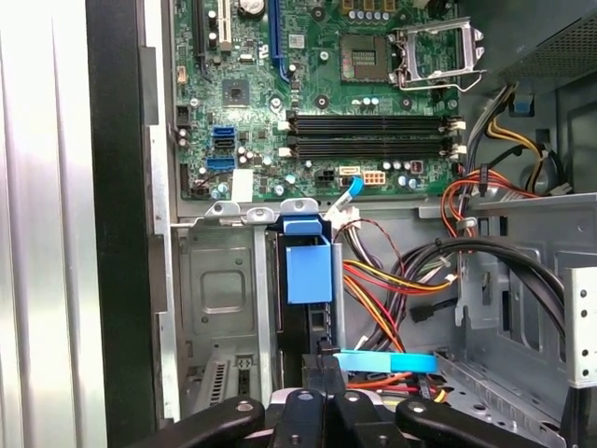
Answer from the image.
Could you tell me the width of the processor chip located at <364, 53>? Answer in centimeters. I'd say 3.9 centimeters.
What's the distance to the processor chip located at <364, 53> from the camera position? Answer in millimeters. Approximately 312 millimeters.
